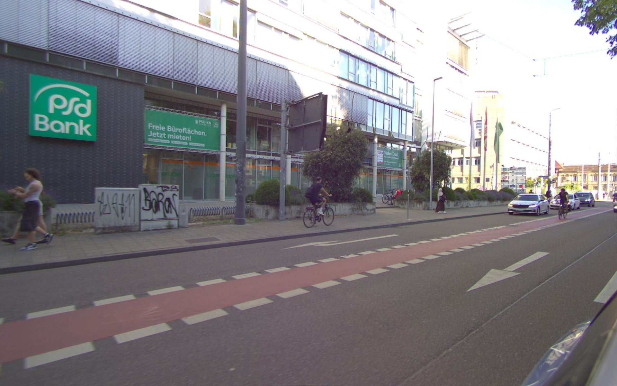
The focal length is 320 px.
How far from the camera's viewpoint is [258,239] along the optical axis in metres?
9.61

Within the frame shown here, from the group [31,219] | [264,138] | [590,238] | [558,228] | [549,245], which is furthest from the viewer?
[264,138]

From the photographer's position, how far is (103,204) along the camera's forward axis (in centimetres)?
922

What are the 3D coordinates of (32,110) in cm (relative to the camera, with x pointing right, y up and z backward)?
(-1200, 333, -1409)

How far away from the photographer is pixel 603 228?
1281cm

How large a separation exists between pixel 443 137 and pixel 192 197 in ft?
99.4

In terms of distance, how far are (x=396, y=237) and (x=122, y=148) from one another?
14510mm

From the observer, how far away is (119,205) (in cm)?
949

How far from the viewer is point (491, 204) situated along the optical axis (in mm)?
28792

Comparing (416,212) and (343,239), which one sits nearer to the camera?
(343,239)

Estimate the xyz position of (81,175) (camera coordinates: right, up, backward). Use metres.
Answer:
(-10.87, 0.65, -15.56)

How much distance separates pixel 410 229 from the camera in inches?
488

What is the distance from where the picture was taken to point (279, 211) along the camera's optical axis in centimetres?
1354

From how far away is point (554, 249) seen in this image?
27.0 ft

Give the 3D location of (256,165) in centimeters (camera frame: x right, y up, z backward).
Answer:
(-358, 171, -2402)

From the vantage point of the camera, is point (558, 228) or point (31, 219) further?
point (558, 228)

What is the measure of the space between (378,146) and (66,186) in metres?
25.8

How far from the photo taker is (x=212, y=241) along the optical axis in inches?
348

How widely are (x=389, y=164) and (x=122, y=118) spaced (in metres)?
25.2

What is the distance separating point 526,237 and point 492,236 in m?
1.06

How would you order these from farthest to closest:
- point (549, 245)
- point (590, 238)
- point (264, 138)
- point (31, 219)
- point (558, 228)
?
point (264, 138) > point (558, 228) > point (590, 238) > point (549, 245) > point (31, 219)

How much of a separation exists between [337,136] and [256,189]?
16.4 ft

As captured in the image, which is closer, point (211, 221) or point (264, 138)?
point (211, 221)
